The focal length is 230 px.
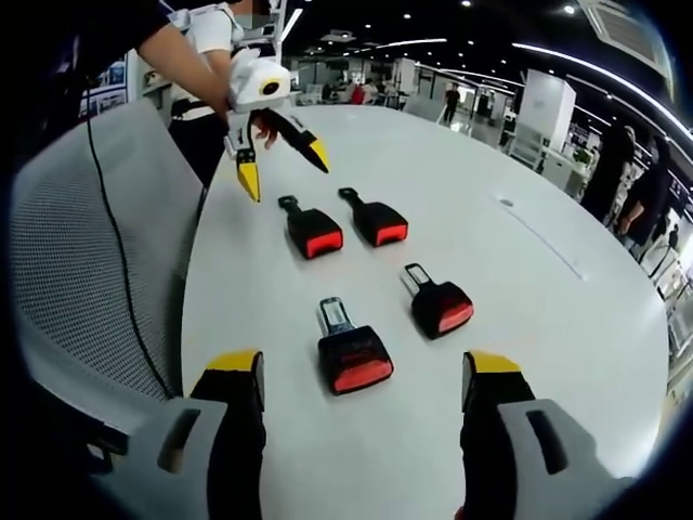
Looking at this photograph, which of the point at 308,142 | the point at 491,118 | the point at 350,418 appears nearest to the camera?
the point at 350,418

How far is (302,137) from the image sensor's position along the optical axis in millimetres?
247

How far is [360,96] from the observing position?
3.734 m

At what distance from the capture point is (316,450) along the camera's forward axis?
0.413 feet

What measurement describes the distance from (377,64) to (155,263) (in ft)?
19.223

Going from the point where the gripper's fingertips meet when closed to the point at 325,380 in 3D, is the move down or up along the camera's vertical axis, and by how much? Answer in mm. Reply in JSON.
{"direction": "down", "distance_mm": 39}

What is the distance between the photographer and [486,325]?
22.0 centimetres

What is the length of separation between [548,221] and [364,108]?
4.553 ft

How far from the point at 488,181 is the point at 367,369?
0.657 m

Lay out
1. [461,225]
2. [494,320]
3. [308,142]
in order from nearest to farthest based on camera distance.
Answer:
[494,320] < [308,142] < [461,225]

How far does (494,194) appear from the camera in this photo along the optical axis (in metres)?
0.507

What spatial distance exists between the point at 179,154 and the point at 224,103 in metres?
0.188

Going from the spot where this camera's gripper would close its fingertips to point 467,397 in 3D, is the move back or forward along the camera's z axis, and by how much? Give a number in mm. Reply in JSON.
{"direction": "back", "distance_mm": 46}

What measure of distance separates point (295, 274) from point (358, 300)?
0.261ft

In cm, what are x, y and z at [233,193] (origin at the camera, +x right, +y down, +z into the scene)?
(-23.2, -12.9, 39.2)

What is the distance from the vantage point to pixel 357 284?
254 mm

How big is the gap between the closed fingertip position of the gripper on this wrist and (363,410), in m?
0.065

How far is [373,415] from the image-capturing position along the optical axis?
0.151 meters

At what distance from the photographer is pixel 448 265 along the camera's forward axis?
28.8 cm

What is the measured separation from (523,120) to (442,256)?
3588 mm

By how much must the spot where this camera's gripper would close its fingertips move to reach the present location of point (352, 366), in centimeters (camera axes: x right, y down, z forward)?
(-0.4, 1.6, 2.9)

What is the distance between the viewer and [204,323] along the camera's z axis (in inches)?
7.68

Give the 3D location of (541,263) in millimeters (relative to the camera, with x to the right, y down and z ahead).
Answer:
(343, 8, 312)

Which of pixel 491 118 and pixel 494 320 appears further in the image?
pixel 491 118

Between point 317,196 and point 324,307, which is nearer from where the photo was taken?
point 324,307

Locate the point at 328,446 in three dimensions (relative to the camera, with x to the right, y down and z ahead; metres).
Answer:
(-0.018, 0.140, 0.129)
